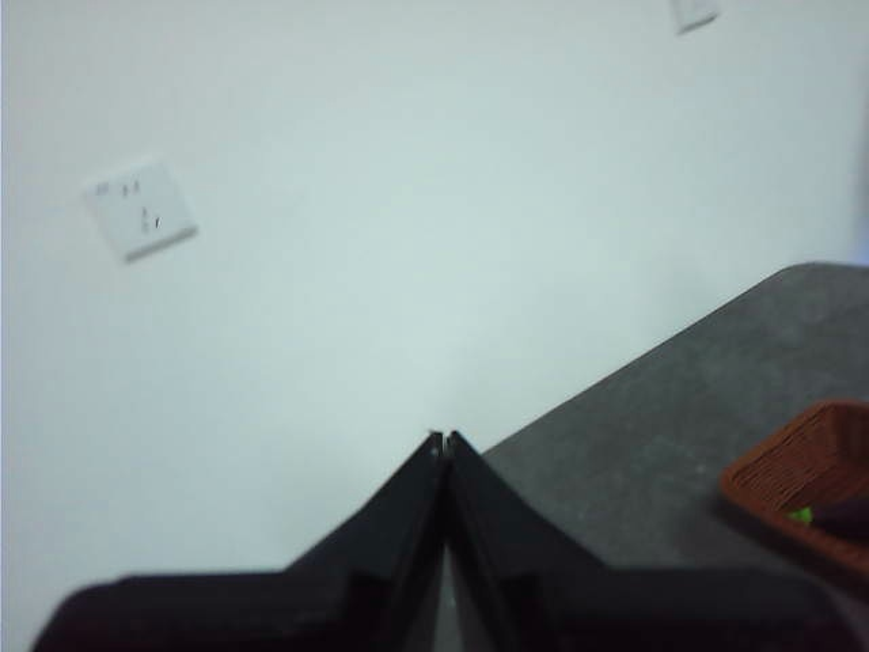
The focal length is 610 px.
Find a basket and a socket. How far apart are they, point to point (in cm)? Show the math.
Basket: at (803, 477), depth ≈ 66.4 cm
Socket: at (137, 209), depth ≈ 70.2 cm
Gap across the image ≈ 78.8 cm
Depth gap = 70.2 - 66.4 = 3.8 cm
Straight-line distance = √(gap across the image² + depth gap²) = √(78.8² + 3.8²) = 78.9 cm
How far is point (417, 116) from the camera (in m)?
0.811
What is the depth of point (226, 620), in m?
0.053
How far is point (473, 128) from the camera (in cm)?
84.4
